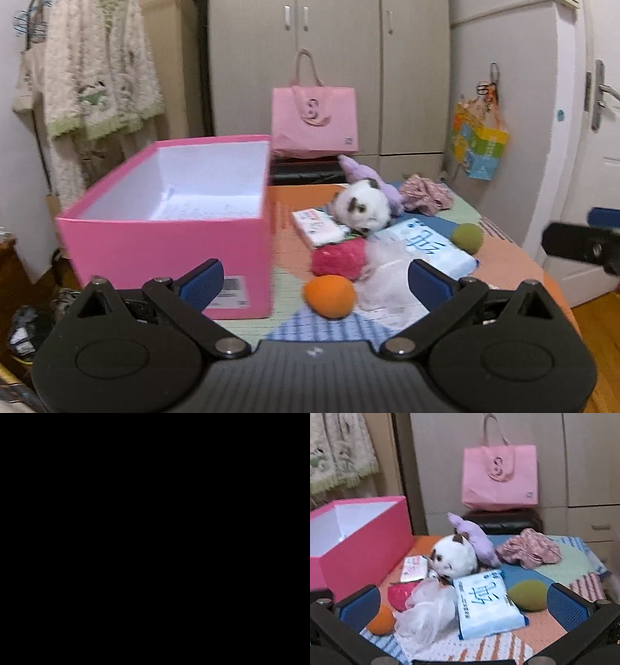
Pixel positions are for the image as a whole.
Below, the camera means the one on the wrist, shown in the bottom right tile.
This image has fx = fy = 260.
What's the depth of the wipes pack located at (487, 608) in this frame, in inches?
The camera is 12.9 in from the wipes pack located at (487, 608).

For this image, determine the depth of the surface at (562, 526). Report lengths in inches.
About 48.4 in.

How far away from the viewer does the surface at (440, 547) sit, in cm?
I'd say 40.5 cm.

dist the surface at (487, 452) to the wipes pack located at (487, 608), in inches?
35.3 in or so.

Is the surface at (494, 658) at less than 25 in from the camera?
Yes.

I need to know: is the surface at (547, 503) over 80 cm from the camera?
Yes.

